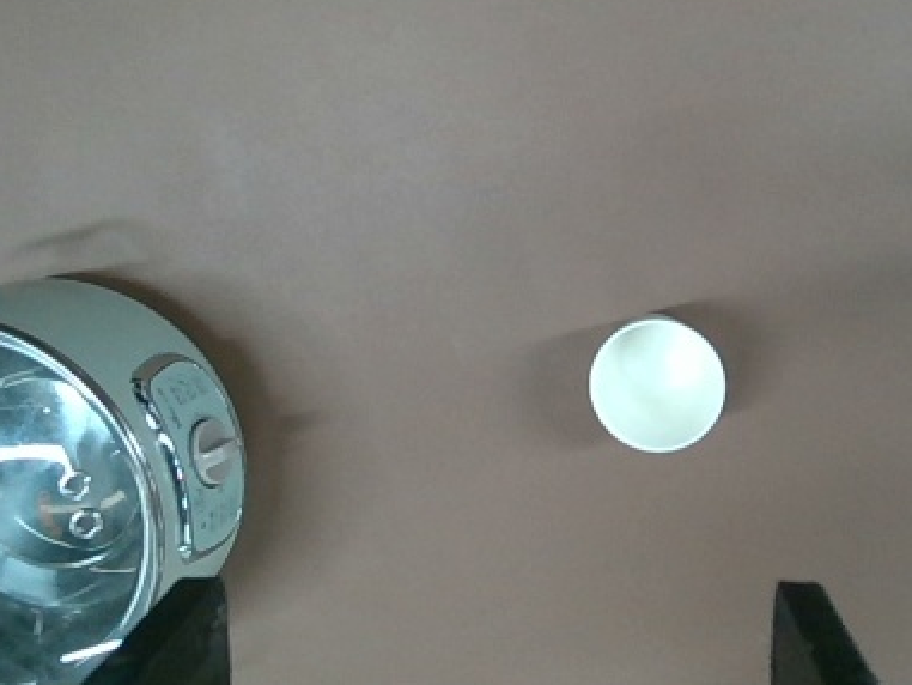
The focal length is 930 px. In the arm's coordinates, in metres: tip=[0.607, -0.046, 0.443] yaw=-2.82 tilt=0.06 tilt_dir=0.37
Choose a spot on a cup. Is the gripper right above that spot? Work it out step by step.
Cup: at (654, 379)
Going straight down, the gripper lands at: (584, 313)
Offset right in the image ~ 0.043 m
Offset up in the image ~ -0.032 m
Image right, in the arm's axes = (cos(yaw), sin(yaw)) = (cos(-2.82), sin(-2.82)) = (-0.949, -0.316)
Image up, in the arm's axes = (-sin(yaw), cos(yaw)) = (0.316, -0.949)
Move = offset right * image right + offset up * image up = 0.043 * (-0.949, -0.316) + (-0.032) * (0.316, -0.949) = (-0.051, 0.017) m
New position = tip + move = (0.607, -0.046) + (-0.051, 0.017) = (0.556, -0.029) m
Distance to move = sqrt((-0.051)**2 + 0.017**2) = 0.054 m
Lined up (within 0.02 m)? 0.054 >= 0.02, so no
